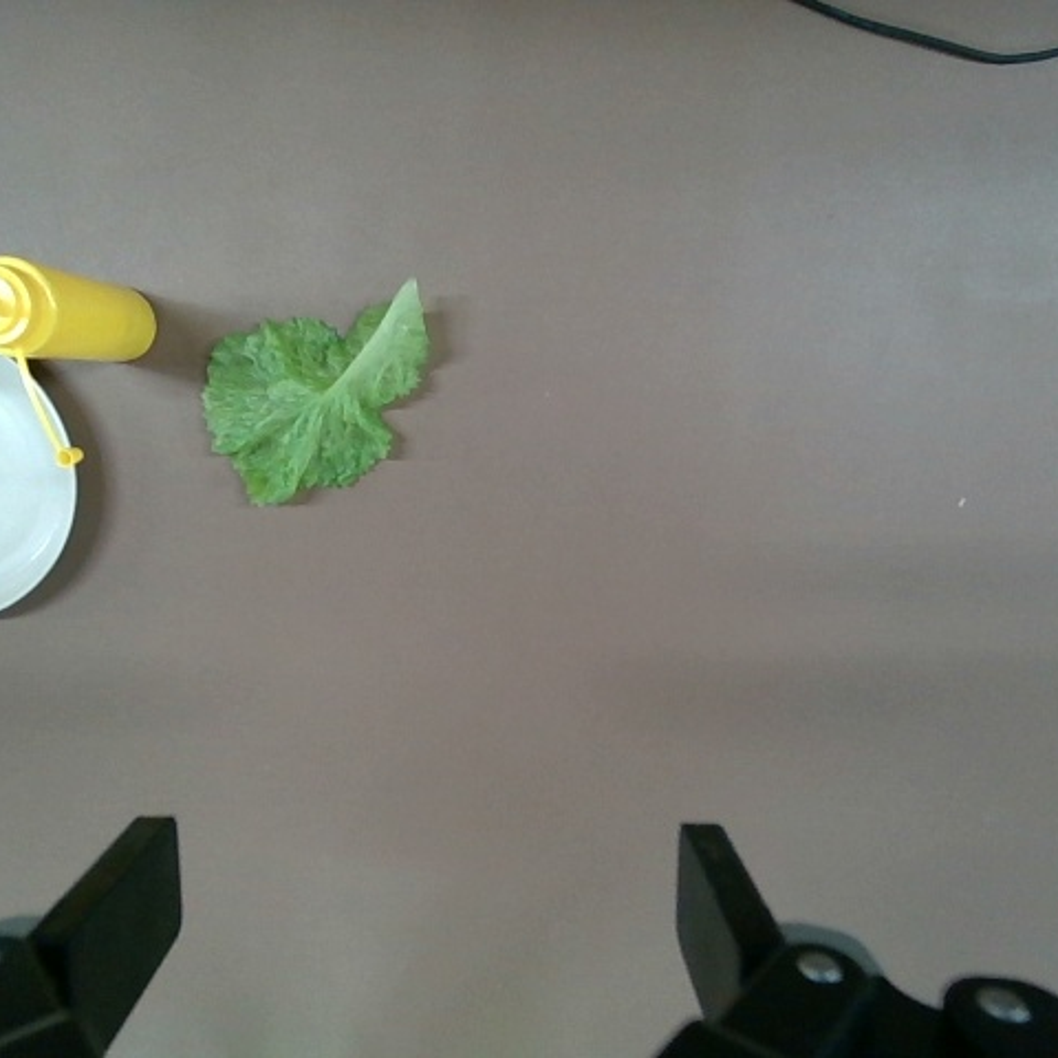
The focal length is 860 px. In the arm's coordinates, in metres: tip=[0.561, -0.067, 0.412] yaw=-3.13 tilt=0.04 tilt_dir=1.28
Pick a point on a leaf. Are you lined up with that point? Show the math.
Leaf: pixel (298, 395)
Spot straight below the gripper: (479, 526)
Gap right in the image ≈ -0.112 m
Gap up in the image ≈ 0.087 m
Image right, in the arm's axes = (cos(yaw), sin(yaw)) = (cos(-3.13), sin(-3.13)) = (-1.000, -0.012)
Image up, in the arm's axes = (-sin(yaw), cos(yaw)) = (0.012, -1.000)
Move = gap right × image right + gap up × image up = -0.112 × (-1.000, -0.012) + 0.087 × (0.012, -1.000) = (0.113, -0.086) m
Goal = tip + move = (0.561, -0.067) + (0.113, -0.086) = (0.674, -0.153) m
Distance to move = √(0.113² + (-0.086)²) = 0.142 m
Lined up (within 0.02 m)? 0.142 ≥ 0.02, so no
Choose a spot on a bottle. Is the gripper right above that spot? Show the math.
Bottle: pixel (34, 309)
Spot straight below the gripper: (479, 526)
Gap right in the image ≈ -0.210 m
Gap up in the image ≈ 0.129 m
Image right, in the arm's axes = (cos(yaw), sin(yaw)) = (cos(-3.13), sin(-3.13)) = (-1.000, -0.012)
Image up, in the arm's axes = (-sin(yaw), cos(yaw)) = (0.012, -1.000)
Move = gap right × image right + gap up × image up = -0.210 × (-1.000, -0.012) + 0.129 × (0.012, -1.000) = (0.212, -0.126) m
Goal = tip + move = (0.561, -0.067) + (0.212, -0.126) = (0.773, -0.193) m
Distance to move = √(0.212² + (-0.126)²) = 0.247 m
Lined up (within 0.02 m)? 0.247 ≥ 0.02, so no
